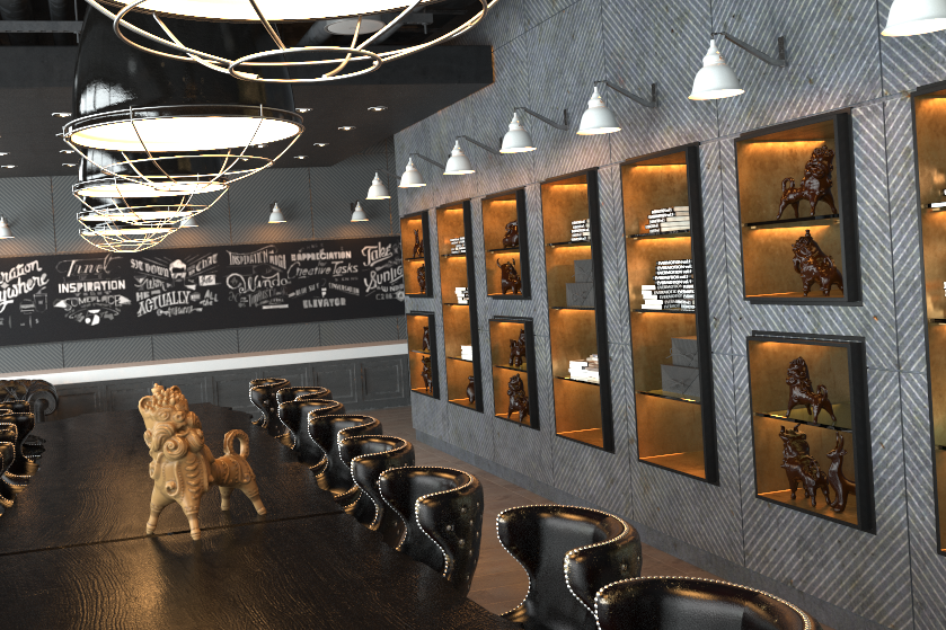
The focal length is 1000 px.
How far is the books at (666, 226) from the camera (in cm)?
589.0
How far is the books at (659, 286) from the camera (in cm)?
589.8
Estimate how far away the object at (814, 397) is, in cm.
465.1
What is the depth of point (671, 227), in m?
5.850
